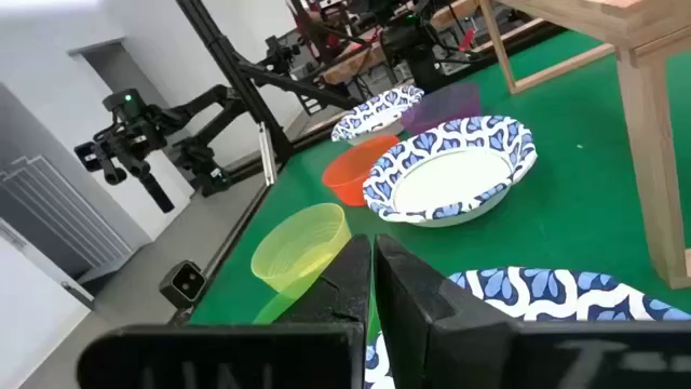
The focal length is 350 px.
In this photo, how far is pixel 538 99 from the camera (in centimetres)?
46.4

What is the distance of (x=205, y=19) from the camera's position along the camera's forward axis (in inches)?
27.50

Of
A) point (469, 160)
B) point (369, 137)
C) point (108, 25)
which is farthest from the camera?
point (108, 25)

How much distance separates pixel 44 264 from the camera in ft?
9.732

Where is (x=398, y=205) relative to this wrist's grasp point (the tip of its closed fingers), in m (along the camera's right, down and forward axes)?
(0.052, -0.005, 0.292)

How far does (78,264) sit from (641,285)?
4.314m

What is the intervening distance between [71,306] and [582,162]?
366.7cm

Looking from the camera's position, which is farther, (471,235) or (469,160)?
(469,160)

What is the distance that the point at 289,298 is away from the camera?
0.373 m

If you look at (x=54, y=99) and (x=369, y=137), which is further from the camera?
(x=54, y=99)

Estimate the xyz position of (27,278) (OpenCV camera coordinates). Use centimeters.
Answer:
(-245.6, 65.3, 271.8)

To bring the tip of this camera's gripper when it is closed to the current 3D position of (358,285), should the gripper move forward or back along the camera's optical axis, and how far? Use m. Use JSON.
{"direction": "back", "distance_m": 0.036}

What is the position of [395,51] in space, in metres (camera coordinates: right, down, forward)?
(0.101, -0.277, 0.686)

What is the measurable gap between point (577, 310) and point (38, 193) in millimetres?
4124

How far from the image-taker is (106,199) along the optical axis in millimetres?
3193

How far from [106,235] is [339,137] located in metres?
3.535

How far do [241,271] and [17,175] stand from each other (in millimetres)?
3761

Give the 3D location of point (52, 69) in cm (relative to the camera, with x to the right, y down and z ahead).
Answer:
(-256.6, -109.4, 308.1)

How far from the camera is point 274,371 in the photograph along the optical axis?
0.036 m

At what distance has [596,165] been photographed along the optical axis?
1.035 ft

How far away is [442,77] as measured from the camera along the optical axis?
0.697 m

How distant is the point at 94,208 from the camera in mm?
3228

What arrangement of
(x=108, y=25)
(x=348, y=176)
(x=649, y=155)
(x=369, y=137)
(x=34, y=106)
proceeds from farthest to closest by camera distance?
(x=108, y=25) → (x=34, y=106) → (x=369, y=137) → (x=348, y=176) → (x=649, y=155)

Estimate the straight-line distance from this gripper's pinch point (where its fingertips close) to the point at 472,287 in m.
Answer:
0.152

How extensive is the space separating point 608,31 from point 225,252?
1.766 feet

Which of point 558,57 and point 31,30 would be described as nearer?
point 558,57

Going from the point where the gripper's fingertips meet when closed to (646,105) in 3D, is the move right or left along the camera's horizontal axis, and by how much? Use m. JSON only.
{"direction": "right", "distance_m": 0.122}
